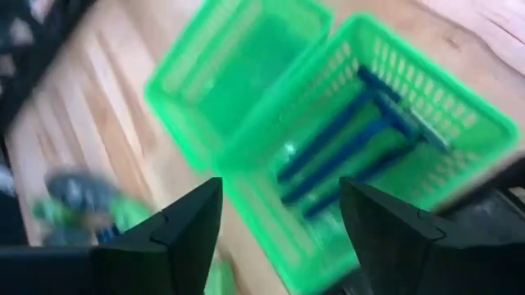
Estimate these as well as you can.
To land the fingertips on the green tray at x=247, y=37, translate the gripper 24mm left, 64mm up and 195mm forward.
